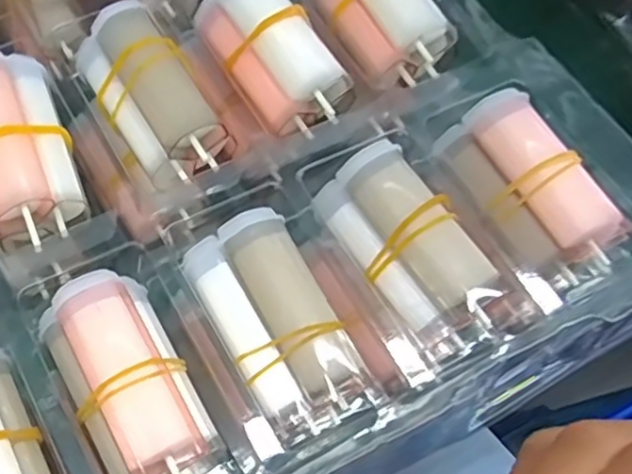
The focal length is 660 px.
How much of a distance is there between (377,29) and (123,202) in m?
0.119

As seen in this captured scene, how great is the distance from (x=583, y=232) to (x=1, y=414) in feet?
0.632

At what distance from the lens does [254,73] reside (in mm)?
261

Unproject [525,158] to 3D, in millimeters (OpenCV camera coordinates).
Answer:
(67, -25, 251)

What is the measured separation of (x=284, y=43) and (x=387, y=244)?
0.086 metres

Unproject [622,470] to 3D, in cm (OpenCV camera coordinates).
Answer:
(6.7, 5.4, 16.4)

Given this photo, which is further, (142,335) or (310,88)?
(310,88)

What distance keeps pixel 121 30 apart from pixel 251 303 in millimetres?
117

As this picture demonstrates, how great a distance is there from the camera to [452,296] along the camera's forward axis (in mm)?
221

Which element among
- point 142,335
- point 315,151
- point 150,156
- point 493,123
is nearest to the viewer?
point 142,335

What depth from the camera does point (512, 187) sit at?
251 millimetres

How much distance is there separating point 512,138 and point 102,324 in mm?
155

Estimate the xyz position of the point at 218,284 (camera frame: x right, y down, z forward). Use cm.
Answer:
(-3.1, 1.5, 21.0)

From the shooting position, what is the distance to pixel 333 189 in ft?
0.782

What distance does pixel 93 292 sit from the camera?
19.1cm

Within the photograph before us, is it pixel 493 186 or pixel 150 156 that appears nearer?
pixel 150 156

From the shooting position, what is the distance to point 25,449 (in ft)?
0.580

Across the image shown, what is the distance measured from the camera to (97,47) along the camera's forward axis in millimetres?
246

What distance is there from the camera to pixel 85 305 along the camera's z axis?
0.187m

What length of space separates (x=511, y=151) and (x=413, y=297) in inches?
2.54

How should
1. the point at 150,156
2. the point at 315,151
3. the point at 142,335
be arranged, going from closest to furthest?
the point at 142,335, the point at 150,156, the point at 315,151

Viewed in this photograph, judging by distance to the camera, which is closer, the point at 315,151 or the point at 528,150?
the point at 528,150

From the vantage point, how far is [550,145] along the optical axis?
10.00 inches
